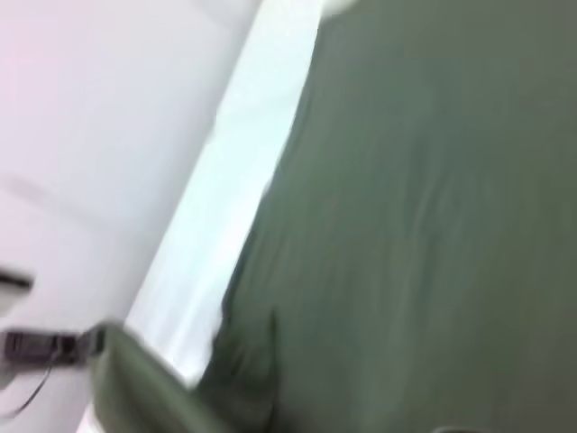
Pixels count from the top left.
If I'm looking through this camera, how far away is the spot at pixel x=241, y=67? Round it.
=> ~93 cm.
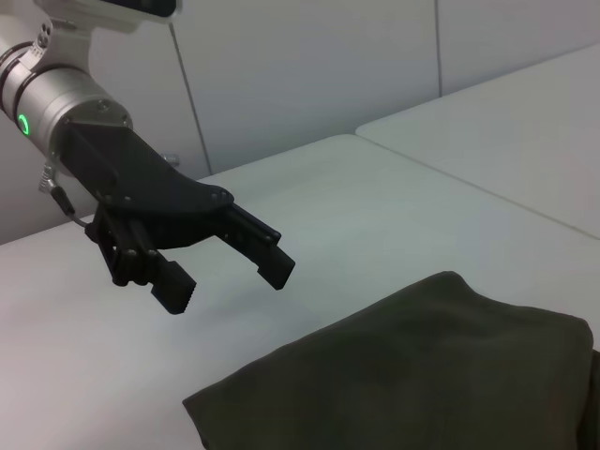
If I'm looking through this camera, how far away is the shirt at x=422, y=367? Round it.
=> ~39 cm.
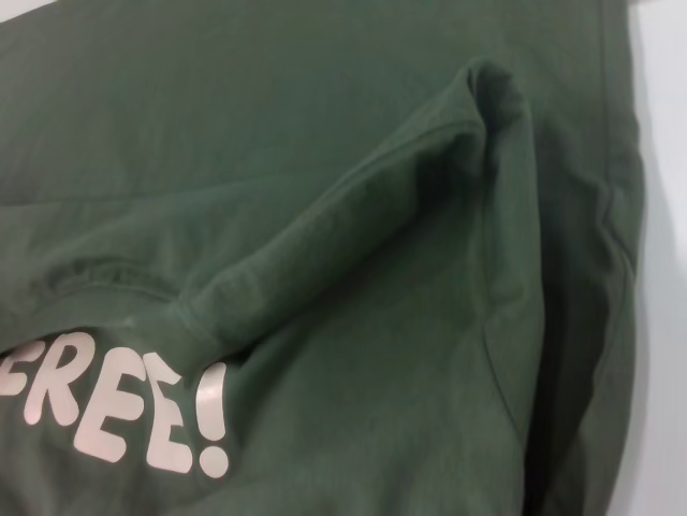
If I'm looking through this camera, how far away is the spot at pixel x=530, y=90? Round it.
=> ~30 cm.
